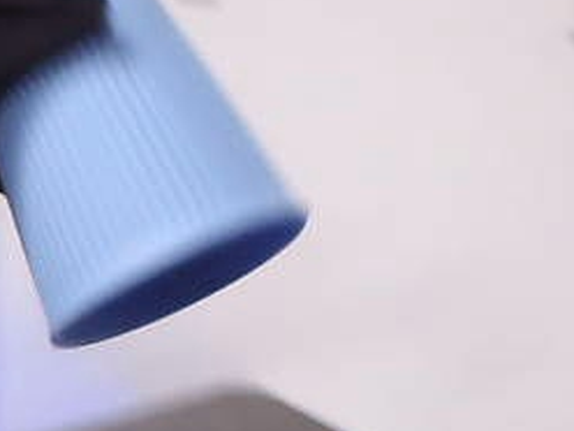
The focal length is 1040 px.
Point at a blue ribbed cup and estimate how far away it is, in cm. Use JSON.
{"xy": [144, 195], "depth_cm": 24.1}
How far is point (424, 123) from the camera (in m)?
0.953
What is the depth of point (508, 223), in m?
0.910
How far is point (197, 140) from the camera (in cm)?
25.1
